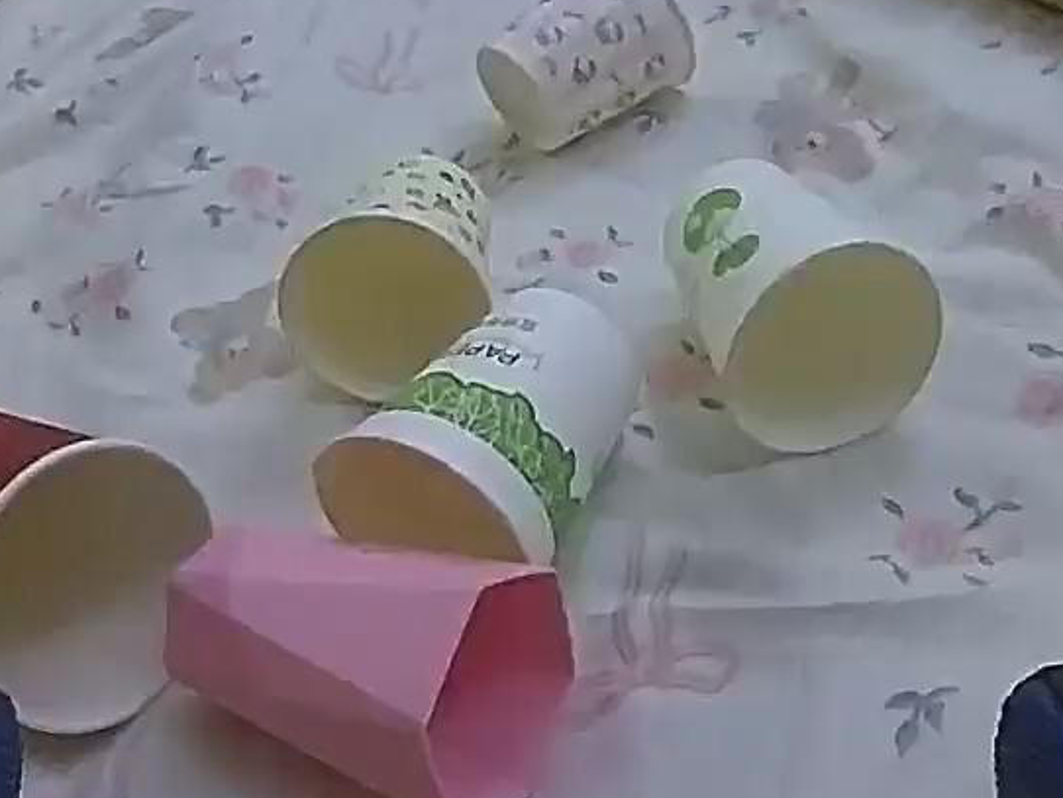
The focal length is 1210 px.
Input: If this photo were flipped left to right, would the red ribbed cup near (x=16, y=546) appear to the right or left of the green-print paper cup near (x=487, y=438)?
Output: Right
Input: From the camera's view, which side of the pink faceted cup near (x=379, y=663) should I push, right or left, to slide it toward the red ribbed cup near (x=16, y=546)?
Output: Right
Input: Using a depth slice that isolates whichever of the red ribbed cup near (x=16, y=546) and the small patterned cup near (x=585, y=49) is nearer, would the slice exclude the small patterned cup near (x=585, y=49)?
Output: Yes
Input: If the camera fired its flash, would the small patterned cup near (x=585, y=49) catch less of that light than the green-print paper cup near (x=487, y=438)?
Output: Yes
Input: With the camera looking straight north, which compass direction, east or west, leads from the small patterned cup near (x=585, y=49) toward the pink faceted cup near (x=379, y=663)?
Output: West
